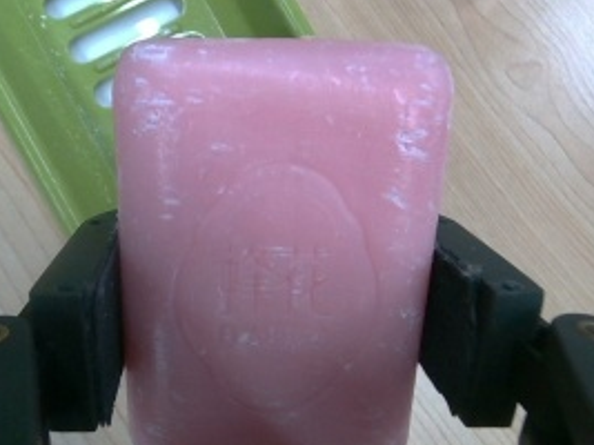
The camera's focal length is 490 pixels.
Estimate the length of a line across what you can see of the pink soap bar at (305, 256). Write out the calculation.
Real size ≈ 4.9 cm
Opposite edges: (122, 252), (431, 259)
Size in pixels = √((431 - 122)² + (259 - 252)²) = 309 px
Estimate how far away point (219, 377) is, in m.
0.078
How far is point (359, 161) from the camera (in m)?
0.069
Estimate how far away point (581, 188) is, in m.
0.188
